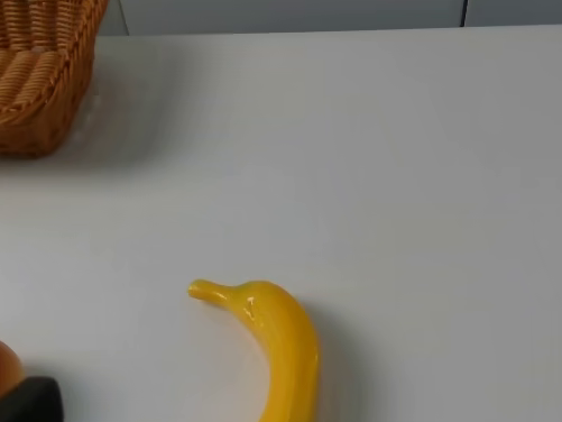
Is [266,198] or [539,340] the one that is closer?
[539,340]

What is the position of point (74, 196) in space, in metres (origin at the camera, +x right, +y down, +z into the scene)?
(-0.153, -0.010, 0.517)

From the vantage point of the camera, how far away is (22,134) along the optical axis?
1.686ft

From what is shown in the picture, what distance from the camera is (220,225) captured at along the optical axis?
0.489 m

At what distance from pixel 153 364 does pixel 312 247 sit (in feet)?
0.430

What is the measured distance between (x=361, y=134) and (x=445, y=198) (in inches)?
3.65

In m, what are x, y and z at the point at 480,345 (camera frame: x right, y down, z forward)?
(0.121, 0.081, 0.409)

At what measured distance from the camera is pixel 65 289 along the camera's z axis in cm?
45.9

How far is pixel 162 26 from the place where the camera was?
0.757 meters

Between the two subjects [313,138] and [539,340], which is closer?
[539,340]

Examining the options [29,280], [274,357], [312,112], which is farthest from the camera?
[312,112]

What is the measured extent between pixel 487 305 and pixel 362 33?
1.043 ft

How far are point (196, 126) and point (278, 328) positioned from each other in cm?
23.4

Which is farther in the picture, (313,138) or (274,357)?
(313,138)

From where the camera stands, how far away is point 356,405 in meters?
0.389

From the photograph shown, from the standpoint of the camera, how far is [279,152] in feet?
1.765

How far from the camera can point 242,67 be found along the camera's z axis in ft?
2.024

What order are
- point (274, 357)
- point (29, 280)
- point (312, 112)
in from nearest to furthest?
point (274, 357), point (29, 280), point (312, 112)

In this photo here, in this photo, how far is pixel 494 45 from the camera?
0.620m

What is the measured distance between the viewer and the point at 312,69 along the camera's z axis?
61.0cm

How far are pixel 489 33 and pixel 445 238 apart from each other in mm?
259

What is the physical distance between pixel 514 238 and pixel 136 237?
0.262 meters

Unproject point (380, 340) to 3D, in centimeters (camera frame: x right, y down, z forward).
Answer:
(6.1, 8.0, 41.6)
